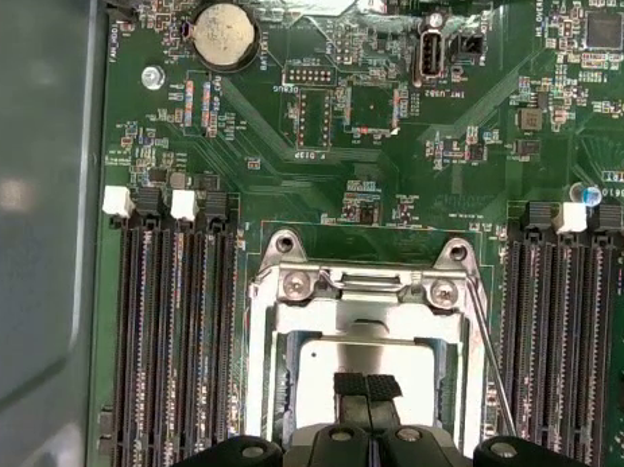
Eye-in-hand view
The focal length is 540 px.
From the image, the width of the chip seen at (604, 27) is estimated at 0.01 metres.
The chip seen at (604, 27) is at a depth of 0.17 metres.
